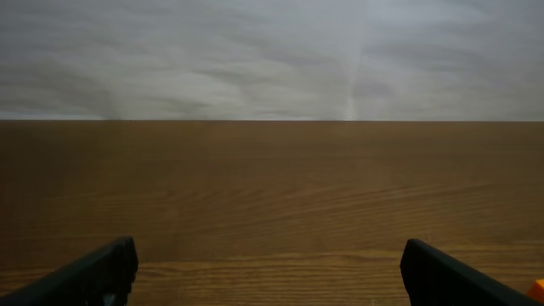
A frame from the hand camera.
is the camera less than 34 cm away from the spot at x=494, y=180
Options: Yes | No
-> No
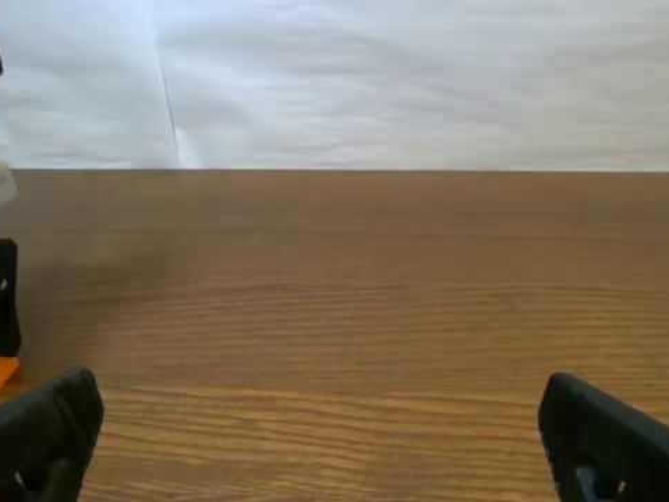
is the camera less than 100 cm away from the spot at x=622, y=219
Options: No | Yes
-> Yes
